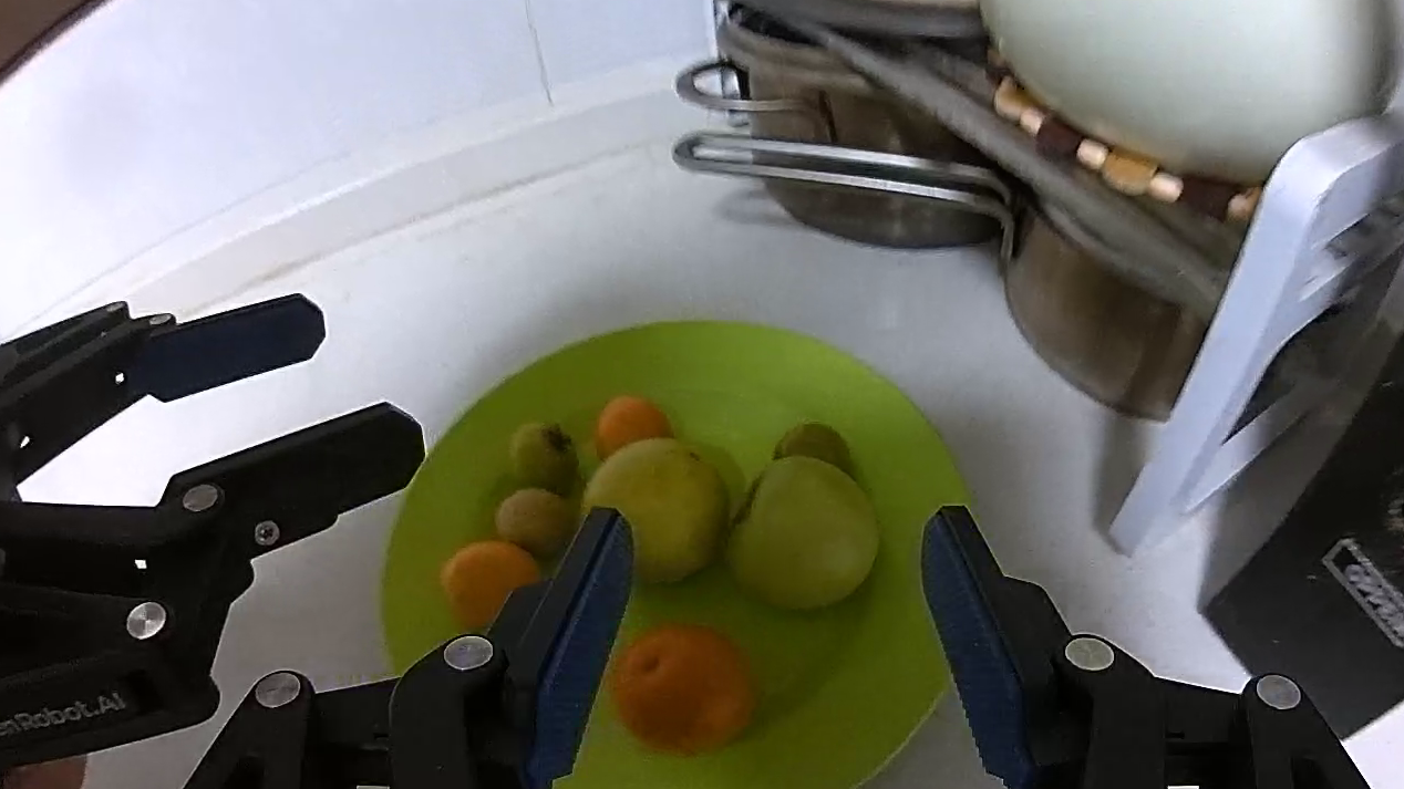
Given a 6.4 cm finger opening, is the green fruit located at column 807, row 532 narrow enough? Yes or no?
Yes
To move the small orange fruit located at column 629, row 417 onto the spot where the green fruit located at column 807, row 532 is, which way and how far in camera left/right, up/down and forward/back? Measure in cm. Positive means right and down and forward.
[+6.5, +2.8, -5.6]
